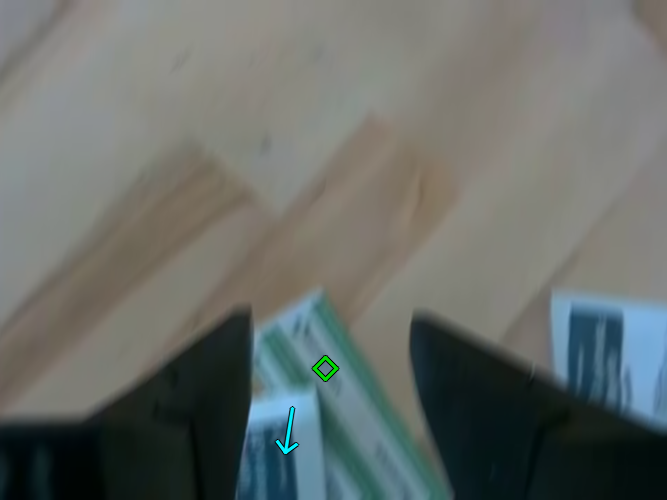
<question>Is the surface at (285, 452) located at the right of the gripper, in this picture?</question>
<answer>No.</answer>
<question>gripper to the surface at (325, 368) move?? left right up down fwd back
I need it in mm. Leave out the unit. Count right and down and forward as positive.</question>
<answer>[0, 33, 33]</answer>
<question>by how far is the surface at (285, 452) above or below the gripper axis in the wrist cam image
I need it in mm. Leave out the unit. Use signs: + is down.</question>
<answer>56</answer>
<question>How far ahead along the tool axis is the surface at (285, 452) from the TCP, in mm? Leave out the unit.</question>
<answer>20</answer>
